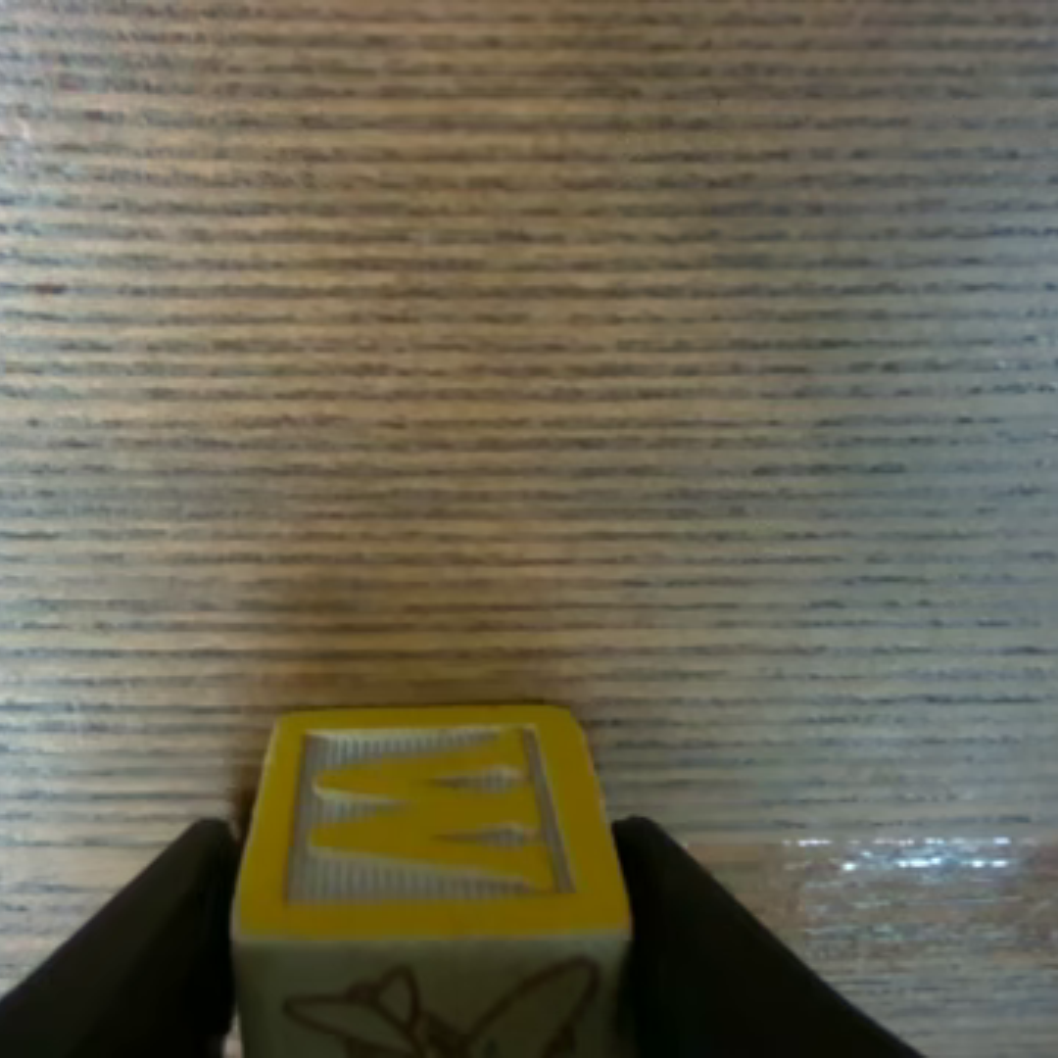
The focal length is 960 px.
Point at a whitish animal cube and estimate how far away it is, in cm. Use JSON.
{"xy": [433, 915], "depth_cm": 7.4}
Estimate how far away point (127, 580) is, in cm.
8.9
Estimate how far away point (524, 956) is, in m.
0.073
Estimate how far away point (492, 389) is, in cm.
8.4
